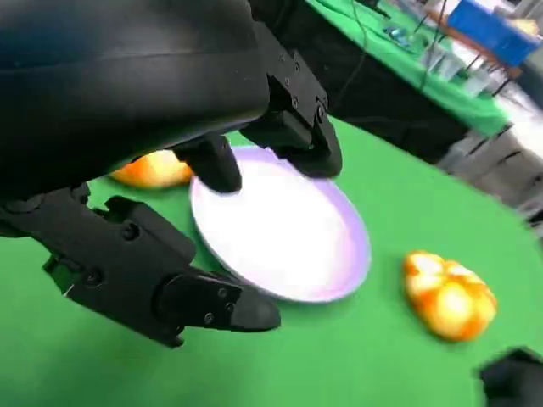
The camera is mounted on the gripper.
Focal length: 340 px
From the camera, the pale empty plate near <293, 233> is more distant than the surface at <83, 358> by 14.8 cm.
Between the surface at <439, 57> and the surface at <503, 321>, the more distant from the lens is the surface at <439, 57>.
The surface at <350, 359> appears at a camera distance of 28.7 cm.
